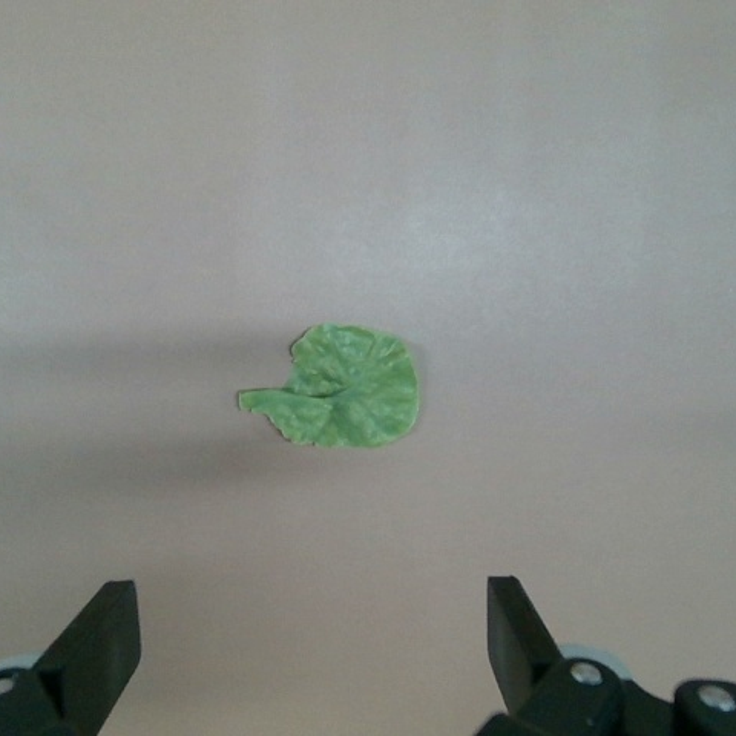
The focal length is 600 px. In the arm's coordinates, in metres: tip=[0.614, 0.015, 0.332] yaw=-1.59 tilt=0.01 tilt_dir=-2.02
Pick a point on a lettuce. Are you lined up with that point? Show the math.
Lettuce: at (342, 387)
Going straight down, the gripper lands at: (333, 395)
Offset right in the image ≈ 0.009 m
Offset up in the image ≈ 0.007 m
Image right, in the arm's axes = (cos(yaw), sin(yaw)) = (cos(-1.59), sin(-1.59)) = (-0.019, -1.000)
Image up, in the arm's axes = (-sin(yaw), cos(yaw)) = (1.000, -0.019)
Move = offset right · image right + offset up · image up = 0.009 · (-0.019, -1.000) + 0.007 · (1.000, -0.019) = (0.007, -0.009) m
New position = tip + move = (0.614, 0.015) + (0.007, -0.009) = (0.621, 0.006) m
Distance to move = √(0.007² + (-0.009)²) = 0.011 m
Lined up (within 0.02 m)? 0.011 < 0.02, so yes
